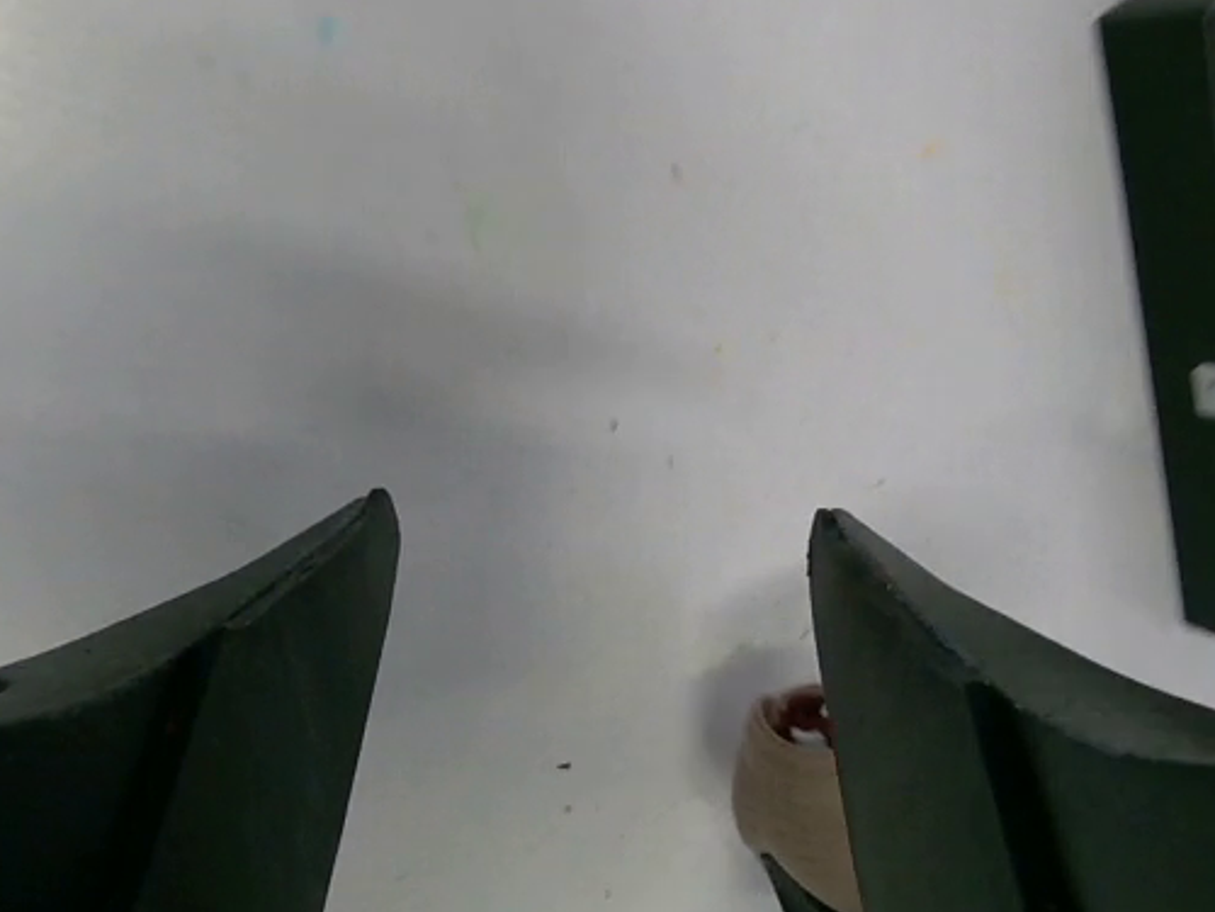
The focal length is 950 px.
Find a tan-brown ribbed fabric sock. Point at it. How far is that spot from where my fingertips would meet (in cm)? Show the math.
Where the fingertips would meet: at (602, 526), depth ~ 14.9 cm
Tan-brown ribbed fabric sock: at (786, 801), depth ~ 27.0 cm
Ahead = object depth - fingertip depth = 27.0 - 14.9 = 12.1 cm
Right of the fingertips ~ 4.7 cm
Down from the fingertips ~ 9.3 cm
Straight-line distance = sqrt(ahead**2 + right**2 + down**2) = sqrt(12.1**2 + 4.7**2 + 9.3**2) = 16.0 cm
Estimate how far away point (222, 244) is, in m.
0.21
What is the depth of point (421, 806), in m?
0.28
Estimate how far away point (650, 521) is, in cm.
29.8
